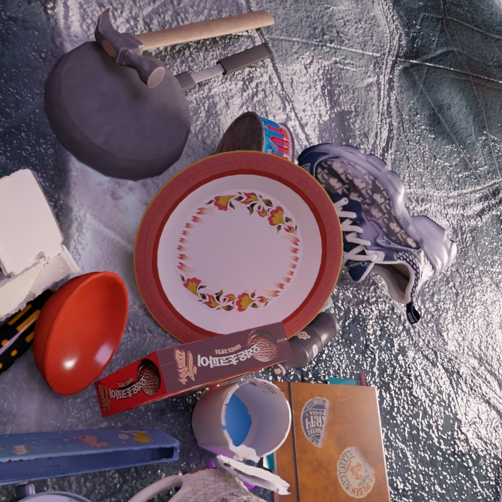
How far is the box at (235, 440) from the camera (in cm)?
62.0
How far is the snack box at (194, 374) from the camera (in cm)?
61.4
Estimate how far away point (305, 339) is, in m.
0.750
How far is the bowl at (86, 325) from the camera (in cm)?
60.5
